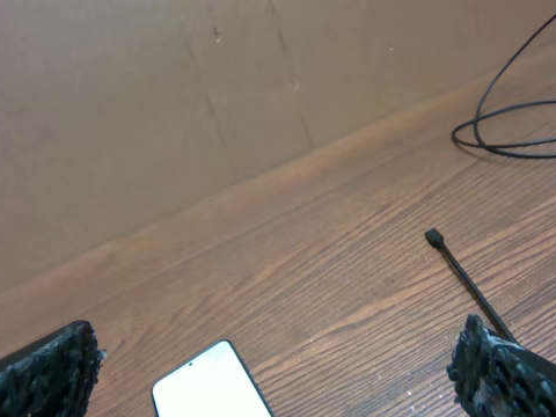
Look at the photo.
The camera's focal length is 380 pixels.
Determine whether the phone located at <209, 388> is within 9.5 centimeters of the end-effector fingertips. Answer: no
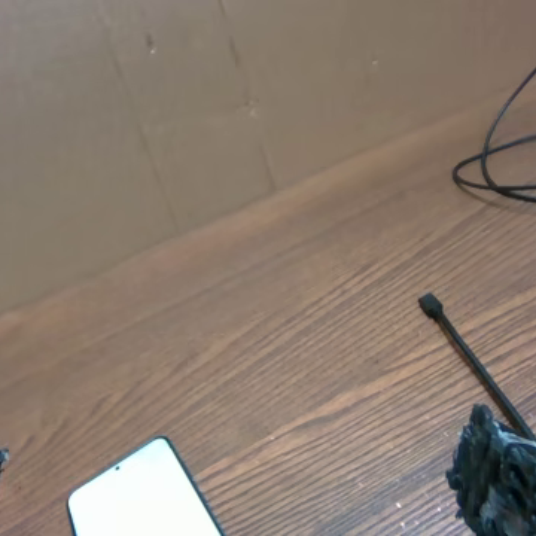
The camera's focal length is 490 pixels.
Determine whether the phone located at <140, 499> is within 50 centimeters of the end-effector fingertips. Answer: yes
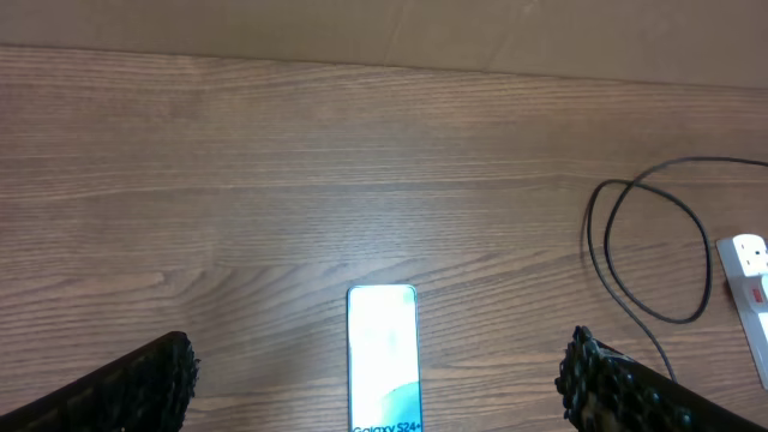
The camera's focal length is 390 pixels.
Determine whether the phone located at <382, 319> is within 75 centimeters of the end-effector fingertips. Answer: yes
